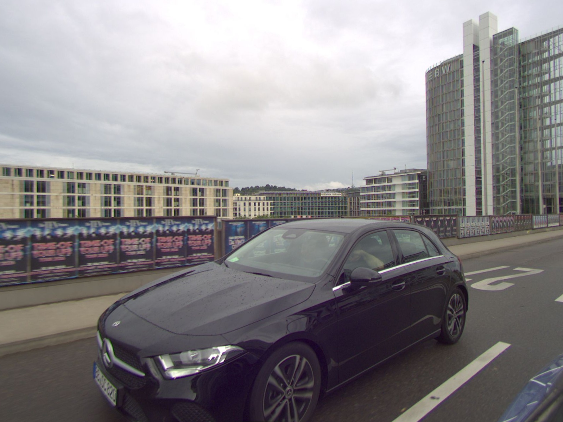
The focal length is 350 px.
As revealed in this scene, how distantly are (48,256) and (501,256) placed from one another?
42.4 feet

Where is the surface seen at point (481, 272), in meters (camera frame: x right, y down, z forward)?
(5.00, 1.47, 9.12)

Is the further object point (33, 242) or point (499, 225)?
point (499, 225)

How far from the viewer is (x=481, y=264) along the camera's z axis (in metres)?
10.3

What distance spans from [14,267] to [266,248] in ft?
11.8

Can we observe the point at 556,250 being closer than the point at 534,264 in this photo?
No

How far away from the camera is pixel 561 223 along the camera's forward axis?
1109 inches

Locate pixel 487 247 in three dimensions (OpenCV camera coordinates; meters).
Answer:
(7.91, 1.33, 13.96)

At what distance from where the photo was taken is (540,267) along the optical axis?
9842 millimetres

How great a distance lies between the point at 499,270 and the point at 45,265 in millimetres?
9981

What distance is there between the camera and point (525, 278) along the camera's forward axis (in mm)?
8234

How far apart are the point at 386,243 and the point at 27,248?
16.9 feet

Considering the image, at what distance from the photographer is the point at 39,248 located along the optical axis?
191 inches

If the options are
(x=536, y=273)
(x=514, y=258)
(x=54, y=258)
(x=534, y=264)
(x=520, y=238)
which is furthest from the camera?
(x=520, y=238)

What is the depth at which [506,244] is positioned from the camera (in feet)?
49.3

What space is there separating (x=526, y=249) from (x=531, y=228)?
1042cm

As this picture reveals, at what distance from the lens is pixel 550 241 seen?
1835 cm

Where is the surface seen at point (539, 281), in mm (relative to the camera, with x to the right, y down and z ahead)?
(5548, 1472, 7909)

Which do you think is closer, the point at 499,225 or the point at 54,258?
the point at 54,258

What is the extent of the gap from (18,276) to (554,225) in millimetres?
32644

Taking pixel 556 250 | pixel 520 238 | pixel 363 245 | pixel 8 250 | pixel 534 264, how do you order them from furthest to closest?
pixel 520 238 → pixel 556 250 → pixel 534 264 → pixel 8 250 → pixel 363 245

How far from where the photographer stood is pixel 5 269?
15.0 feet

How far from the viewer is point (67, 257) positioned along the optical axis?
16.7 ft
